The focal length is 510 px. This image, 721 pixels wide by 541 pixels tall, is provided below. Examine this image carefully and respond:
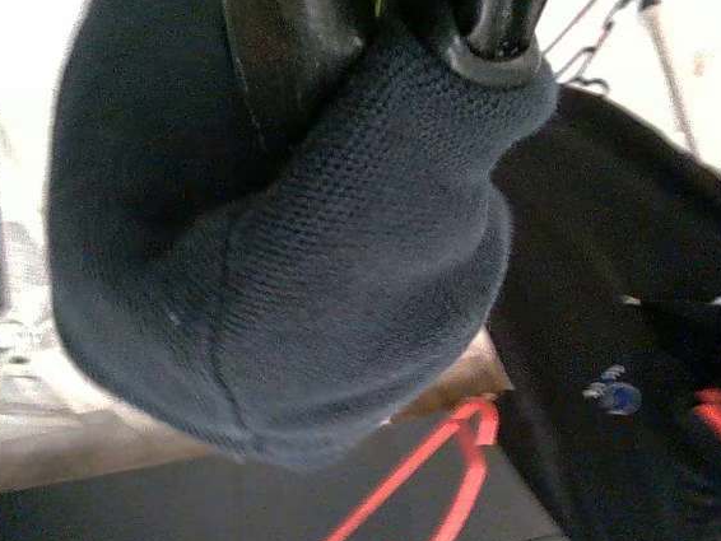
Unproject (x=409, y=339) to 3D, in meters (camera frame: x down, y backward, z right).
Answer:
(0.011, -0.083, 0.008)

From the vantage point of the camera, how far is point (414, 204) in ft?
0.223

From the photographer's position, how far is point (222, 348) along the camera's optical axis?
69 millimetres

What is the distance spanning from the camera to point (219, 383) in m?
0.074

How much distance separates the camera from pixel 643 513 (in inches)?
19.01

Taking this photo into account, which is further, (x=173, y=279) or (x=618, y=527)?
(x=618, y=527)

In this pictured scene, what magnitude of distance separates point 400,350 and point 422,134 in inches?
1.43

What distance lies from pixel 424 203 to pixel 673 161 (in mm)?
673

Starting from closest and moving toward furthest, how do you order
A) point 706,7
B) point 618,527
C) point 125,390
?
point 125,390, point 618,527, point 706,7

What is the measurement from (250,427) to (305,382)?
0.046 ft

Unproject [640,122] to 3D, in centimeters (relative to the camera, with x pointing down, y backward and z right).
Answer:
(-19.5, -67.2, 36.9)

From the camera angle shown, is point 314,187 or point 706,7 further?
point 706,7

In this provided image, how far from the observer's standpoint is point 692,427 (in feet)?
1.543

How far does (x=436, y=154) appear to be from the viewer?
0.066 metres

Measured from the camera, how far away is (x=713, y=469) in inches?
17.63

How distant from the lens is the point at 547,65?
0.069 metres

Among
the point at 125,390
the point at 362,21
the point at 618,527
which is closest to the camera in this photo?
the point at 362,21

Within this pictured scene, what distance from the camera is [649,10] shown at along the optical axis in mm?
882

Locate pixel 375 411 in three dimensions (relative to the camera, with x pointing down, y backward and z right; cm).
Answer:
(2.6, -9.3, 0.3)

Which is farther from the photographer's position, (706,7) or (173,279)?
(706,7)

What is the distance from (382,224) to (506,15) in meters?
0.029

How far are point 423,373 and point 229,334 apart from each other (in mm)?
39

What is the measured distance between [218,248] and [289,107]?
0.070ft
